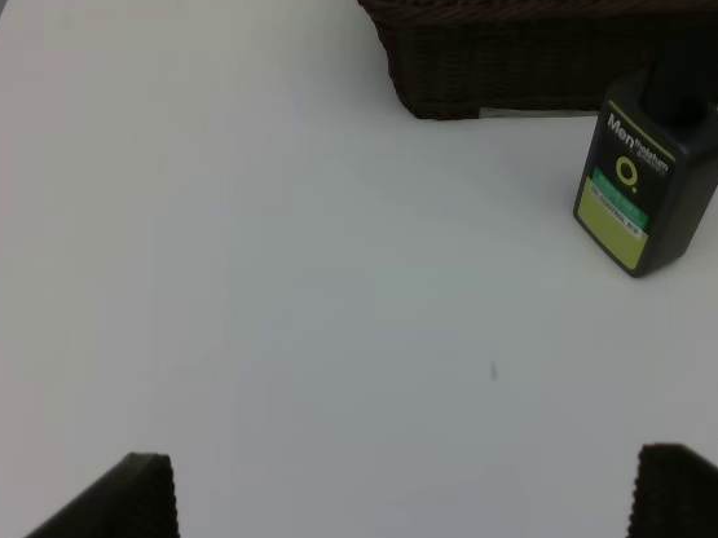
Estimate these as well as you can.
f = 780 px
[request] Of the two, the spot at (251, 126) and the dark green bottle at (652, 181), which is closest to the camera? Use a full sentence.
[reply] In this photo, of the spot at (251, 126) and the dark green bottle at (652, 181), the one closer to the camera is the dark green bottle at (652, 181).
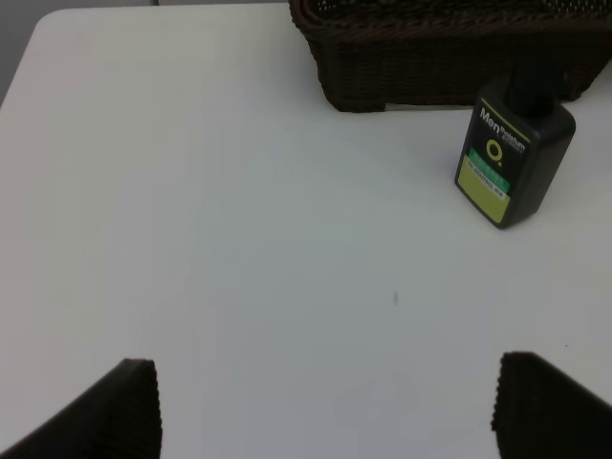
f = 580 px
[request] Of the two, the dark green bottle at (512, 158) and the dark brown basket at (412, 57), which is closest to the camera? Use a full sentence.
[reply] In this photo, of the dark green bottle at (512, 158) and the dark brown basket at (412, 57), the one closer to the camera is the dark green bottle.
